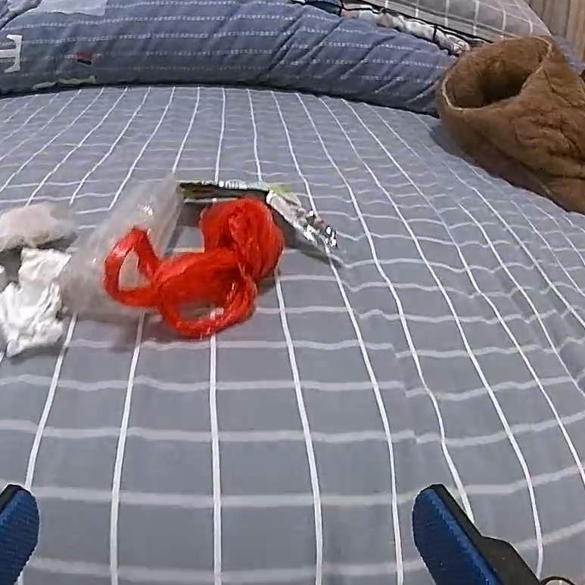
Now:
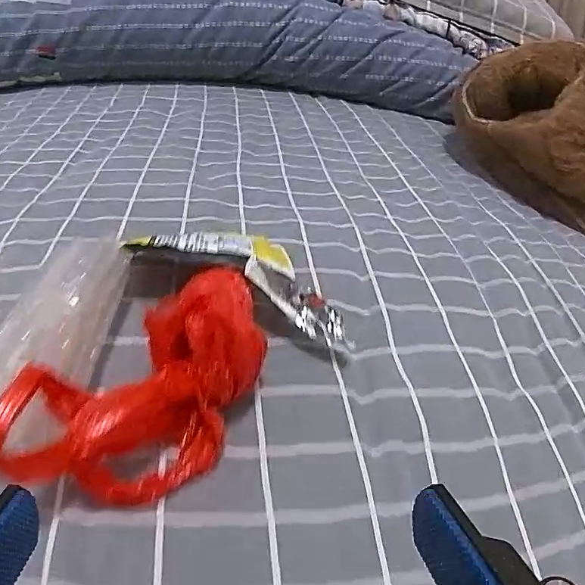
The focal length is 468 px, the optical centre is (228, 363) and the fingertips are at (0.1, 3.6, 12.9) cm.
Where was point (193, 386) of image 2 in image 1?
[235, 260]
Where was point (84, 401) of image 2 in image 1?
[160, 264]
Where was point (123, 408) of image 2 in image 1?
[191, 262]
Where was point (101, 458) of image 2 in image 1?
[174, 298]
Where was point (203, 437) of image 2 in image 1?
[241, 297]
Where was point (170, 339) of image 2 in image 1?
[217, 234]
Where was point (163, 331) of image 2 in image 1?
[213, 227]
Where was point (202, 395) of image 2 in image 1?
[241, 265]
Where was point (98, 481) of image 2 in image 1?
[171, 314]
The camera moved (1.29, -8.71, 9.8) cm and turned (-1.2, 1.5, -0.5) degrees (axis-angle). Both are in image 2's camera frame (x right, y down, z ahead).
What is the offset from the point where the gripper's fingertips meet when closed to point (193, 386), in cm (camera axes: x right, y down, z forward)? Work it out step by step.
Same point in image 1: (235, 260)
Lens distortion: small
Corrected for the turn = (235, 260) rotated by (1.2, -1.5, 0.5) degrees = (224, 250)
Disparity in y = 250 - 386 = -136 px
Pixels from centre = 250 - 363 = -113 px
Depth = (focal length * move down - pixels from centre * move ahead) / disparity = (468 * (-8.71) - (-113) * 9.8) / (-136) = (-4076.28 - (-1107.4)) / (-136) = -2968.88 / (-136) = 21.8 cm
Right of the camera = (x - centre x) * depth / focal length = (193 - 228) * 21.8 / 468 = -1.6 cm
Down from the camera = (y - centre y) * depth / focal length = (386 - 363) * 21.8 / 468 = 1.1 cm
From the fingertips = (right, down, depth) - fingertips = (-1.6, 1.1, 21.8) - (0.1, 3.6, 12.9) = (-1.7, -2.5, 8.9) cm
Is that point where the fingertips would close? no
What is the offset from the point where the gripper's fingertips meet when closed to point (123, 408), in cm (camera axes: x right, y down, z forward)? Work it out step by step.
Same point in image 1: (191, 262)
Lens distortion: small
Corrected for the turn = (191, 262) rotated by (1.2, -1.5, 0.5) degrees = (179, 251)
Disparity in y = 251 - 408 = -157 px
Pixels from centre = 251 - 363 = -112 px
Depth = (focal length * move down - pixels from centre * move ahead) / disparity = (468 * (-8.71) - (-112) * 9.8) / (-157) = (-4076.28 - (-1097.6)) / (-157) = -2978.68 / (-157) = 19.0 cm
Right of the camera = (x - centre x) * depth / focal length = (123 - 228) * 19.0 / 468 = -4.3 cm
Down from the camera = (y - centre y) * depth / focal length = (408 - 363) * 19.0 / 468 = 1.8 cm
From the fingertips = (right, down, depth) - fingertips = (-4.3, 1.8, 19.0) - (0.1, 3.6, 12.9) = (-4.4, -1.8, 6.1) cm
Is that point where the fingertips would close? no
